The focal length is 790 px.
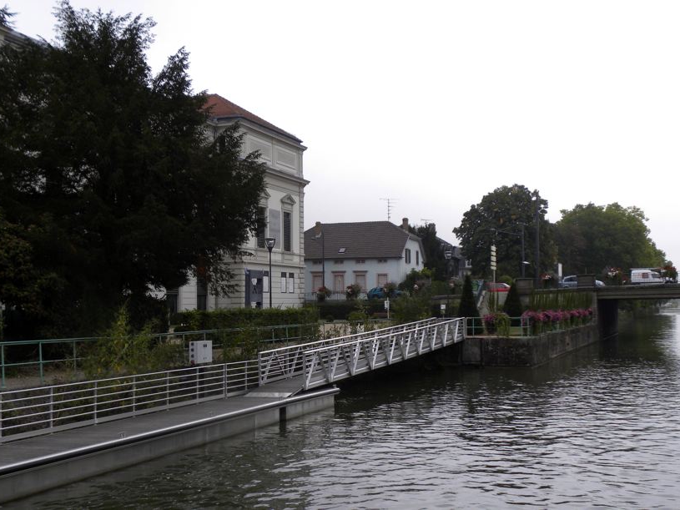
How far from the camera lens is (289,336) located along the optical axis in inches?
1213

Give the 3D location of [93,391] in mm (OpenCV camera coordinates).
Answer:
(-5421, 3014, 17317)

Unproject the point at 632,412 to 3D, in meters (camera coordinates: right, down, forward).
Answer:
(8.31, 4.49, 22.41)

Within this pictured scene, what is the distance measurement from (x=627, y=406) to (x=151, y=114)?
702 inches

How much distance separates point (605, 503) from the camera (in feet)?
41.7

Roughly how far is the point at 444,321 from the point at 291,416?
16.8 metres

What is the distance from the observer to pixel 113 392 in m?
17.3

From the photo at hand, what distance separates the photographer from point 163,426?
16227 mm

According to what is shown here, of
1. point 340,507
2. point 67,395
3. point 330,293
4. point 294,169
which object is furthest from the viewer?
point 330,293

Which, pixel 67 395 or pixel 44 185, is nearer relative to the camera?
pixel 67 395

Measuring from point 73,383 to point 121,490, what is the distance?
11.5ft

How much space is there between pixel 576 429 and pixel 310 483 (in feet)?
28.1

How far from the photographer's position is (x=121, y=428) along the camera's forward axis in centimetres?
1599

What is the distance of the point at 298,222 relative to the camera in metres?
54.2

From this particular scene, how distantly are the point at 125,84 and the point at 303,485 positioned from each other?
17.3 m

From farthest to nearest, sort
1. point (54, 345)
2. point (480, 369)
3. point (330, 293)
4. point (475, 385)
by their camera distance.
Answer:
point (330, 293) > point (480, 369) > point (475, 385) > point (54, 345)

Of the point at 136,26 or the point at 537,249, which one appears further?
the point at 537,249

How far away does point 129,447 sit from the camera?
1494 centimetres

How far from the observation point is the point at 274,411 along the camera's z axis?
65.4ft

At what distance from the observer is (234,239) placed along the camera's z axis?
91.0 feet

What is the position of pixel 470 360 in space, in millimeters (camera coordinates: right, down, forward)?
(6163, 4978, 37263)

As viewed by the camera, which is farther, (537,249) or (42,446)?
(537,249)

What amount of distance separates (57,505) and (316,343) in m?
13.4
